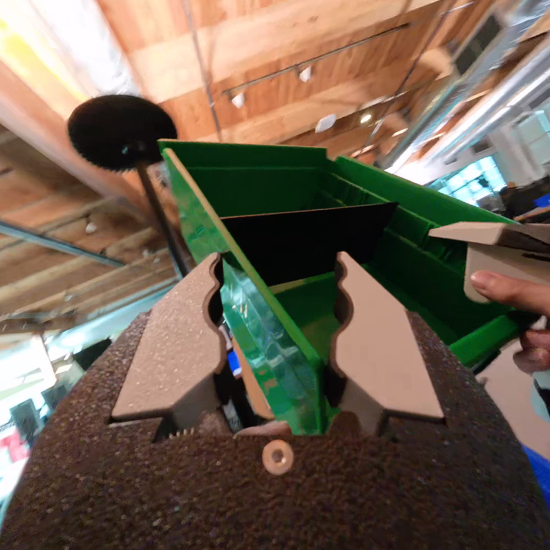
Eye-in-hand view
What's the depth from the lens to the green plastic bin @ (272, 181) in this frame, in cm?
about 33.2 cm

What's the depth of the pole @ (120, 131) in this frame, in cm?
about 101.9 cm

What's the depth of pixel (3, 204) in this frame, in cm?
about 314.8 cm

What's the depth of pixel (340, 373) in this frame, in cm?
about 7.0 cm

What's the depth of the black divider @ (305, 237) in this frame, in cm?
about 23.2 cm

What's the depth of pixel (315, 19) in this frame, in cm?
about 236.0 cm

